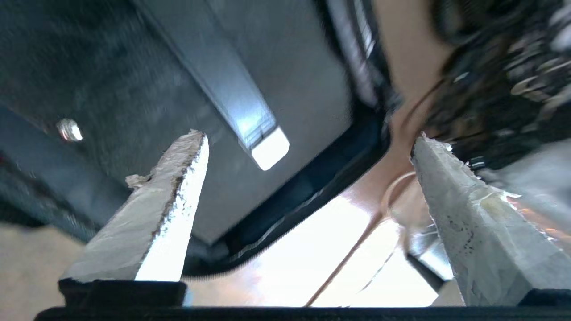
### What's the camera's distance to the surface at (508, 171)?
49.3 cm.

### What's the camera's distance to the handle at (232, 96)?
15.4 cm.

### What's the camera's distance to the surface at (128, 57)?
13.6 cm.

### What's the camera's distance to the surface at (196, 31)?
13.1 cm.

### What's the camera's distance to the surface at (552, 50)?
51.0 cm.

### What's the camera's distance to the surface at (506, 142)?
62.5 cm.

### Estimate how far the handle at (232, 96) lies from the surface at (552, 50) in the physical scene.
63.7 cm.

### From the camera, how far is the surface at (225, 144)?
18.8 cm.

